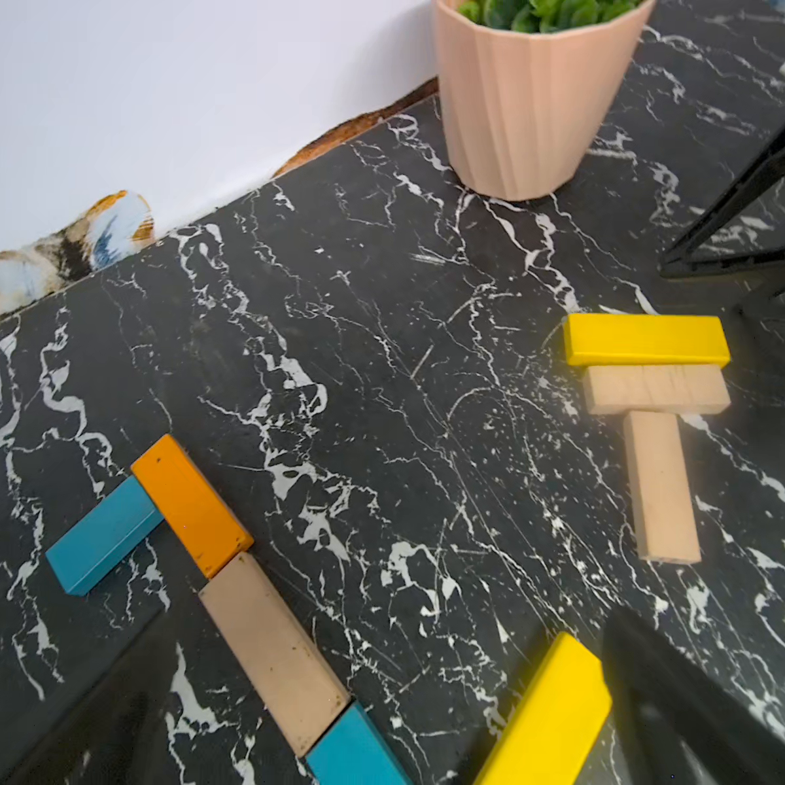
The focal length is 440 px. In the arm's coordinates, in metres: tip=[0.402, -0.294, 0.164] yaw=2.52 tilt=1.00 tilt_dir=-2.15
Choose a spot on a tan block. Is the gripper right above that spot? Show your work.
Tan block: at (292, 677)
Going straight down, the gripper lands at: (413, 644)
Offset right in the picture ≈ -0.059 m
Offset up in the picture ≈ -0.013 m
Picture right, in the arm's axes = (cos(yaw), sin(yaw)) = (cos(2.52), sin(2.52)) = (-0.813, 0.582)
Picture up, in the arm's axes = (-sin(yaw), cos(yaw)) = (-0.582, -0.813)
Move = offset right × picture right + offset up × picture up = -0.059 × (-0.813, 0.582) + (-0.013) × (-0.582, -0.813) = (0.056, -0.024) m
New position = tip + move = (0.402, -0.294) + (0.056, -0.024) = (0.458, -0.318) m
Distance to move = √(0.056² + (-0.024)²) = 0.061 m
Lined up (within 0.02 m)? 0.061 ≥ 0.02, so no
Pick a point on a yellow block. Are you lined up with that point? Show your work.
Yellow block: at (549, 737)
Going straight down, the gripper lands at: (413, 644)
Offset right in the picture ≈ 0.059 m
Offset up in the picture ≈ -0.034 m
Picture right, in the arm's axes = (cos(yaw), sin(yaw)) = (cos(2.52), sin(2.52)) = (-0.813, 0.582)
Picture up, in the arm's axes = (-sin(yaw), cos(yaw)) = (-0.582, -0.813)
Move = offset right × picture right + offset up × picture up = 0.059 × (-0.813, 0.582) + (-0.034) × (-0.582, -0.813) = (-0.028, 0.062) m
New position = tip + move = (0.402, -0.294) + (-0.028, 0.062) = (0.374, -0.232) m
Distance to move = √((-0.028)² + 0.062²) = 0.068 m
Lined up (within 0.02 m)? 0.068 ≥ 0.02, so no
